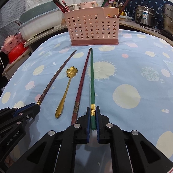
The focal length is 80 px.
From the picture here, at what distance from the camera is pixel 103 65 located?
191 mm

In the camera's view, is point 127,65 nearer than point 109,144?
No

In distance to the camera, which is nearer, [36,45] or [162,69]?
[162,69]

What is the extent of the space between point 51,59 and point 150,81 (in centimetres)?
29.3

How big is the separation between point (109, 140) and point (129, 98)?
0.290 feet

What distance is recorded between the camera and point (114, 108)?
12.2 centimetres

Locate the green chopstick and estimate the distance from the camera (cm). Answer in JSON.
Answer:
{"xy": [92, 82], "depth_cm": 15.9}

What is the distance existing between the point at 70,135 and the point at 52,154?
0.025 m

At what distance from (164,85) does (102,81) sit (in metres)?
0.143

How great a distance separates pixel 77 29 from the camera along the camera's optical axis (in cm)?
24.1

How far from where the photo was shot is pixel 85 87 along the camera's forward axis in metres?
0.159

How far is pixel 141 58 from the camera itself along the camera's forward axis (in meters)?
0.185

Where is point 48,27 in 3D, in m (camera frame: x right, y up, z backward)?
(-0.338, 0.507, -0.521)

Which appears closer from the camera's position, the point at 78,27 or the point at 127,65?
the point at 127,65

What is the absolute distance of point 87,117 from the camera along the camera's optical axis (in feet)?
0.310

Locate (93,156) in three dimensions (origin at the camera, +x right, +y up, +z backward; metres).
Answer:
(0.007, -0.095, -0.082)

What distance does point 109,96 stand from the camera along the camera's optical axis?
13.8 cm

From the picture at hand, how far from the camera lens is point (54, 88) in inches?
6.82
